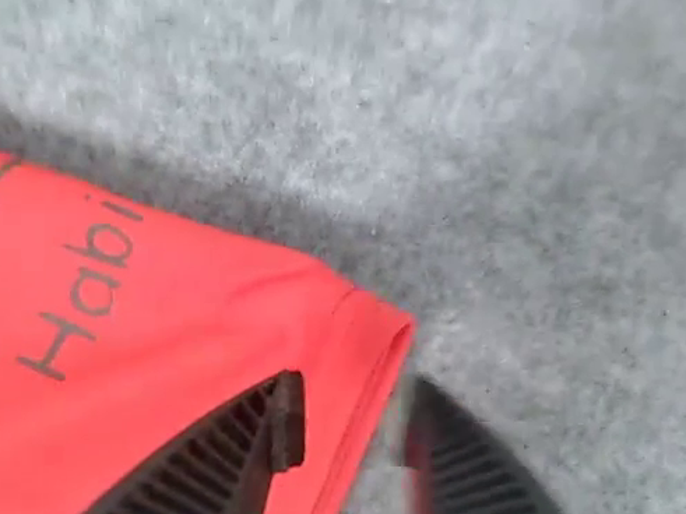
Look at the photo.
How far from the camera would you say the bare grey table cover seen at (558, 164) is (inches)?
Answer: 7.9
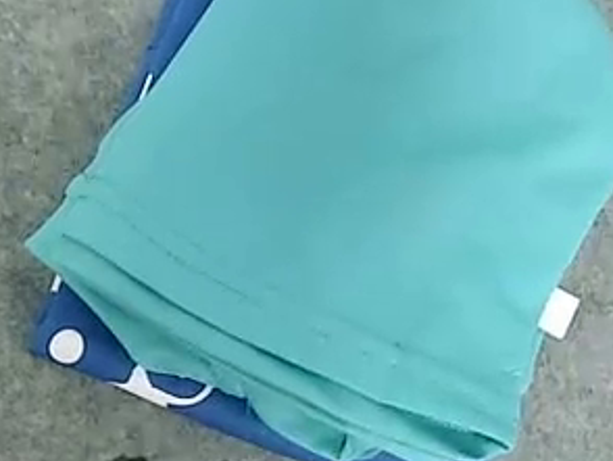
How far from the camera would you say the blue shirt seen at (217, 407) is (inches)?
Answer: 11.1
